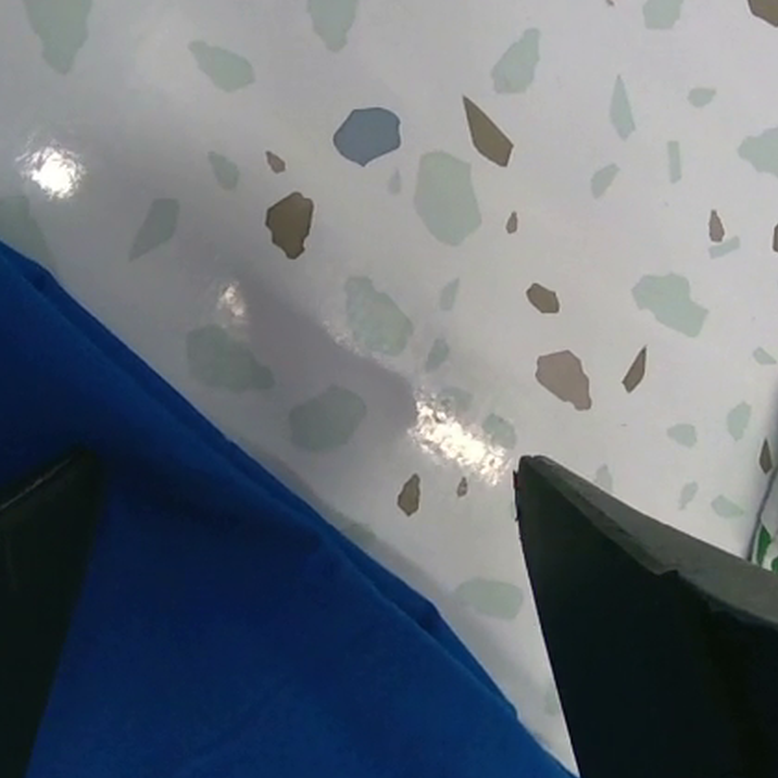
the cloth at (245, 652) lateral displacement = left: 1.5cm
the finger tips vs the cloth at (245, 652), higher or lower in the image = higher
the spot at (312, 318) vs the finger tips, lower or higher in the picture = higher
